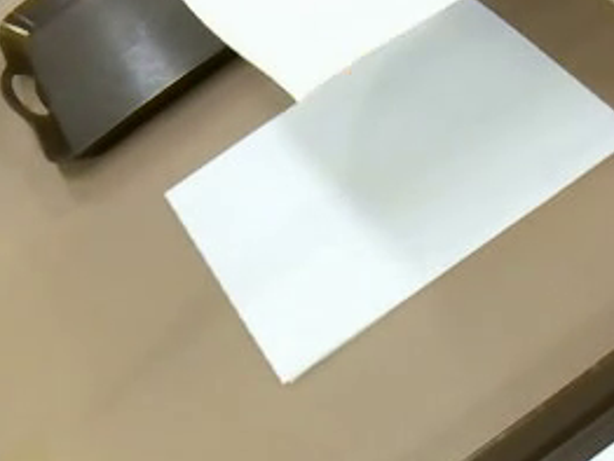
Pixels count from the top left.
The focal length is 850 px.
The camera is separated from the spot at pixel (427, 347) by 52.8 cm.
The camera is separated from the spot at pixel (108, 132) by 71.4 cm.
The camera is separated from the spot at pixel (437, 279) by 55.1 cm.
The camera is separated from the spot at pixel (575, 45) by 61.8 cm.
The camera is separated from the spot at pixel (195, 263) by 63.2 cm.
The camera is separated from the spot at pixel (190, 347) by 59.5 cm.
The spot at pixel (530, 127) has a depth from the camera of 59.1 cm.
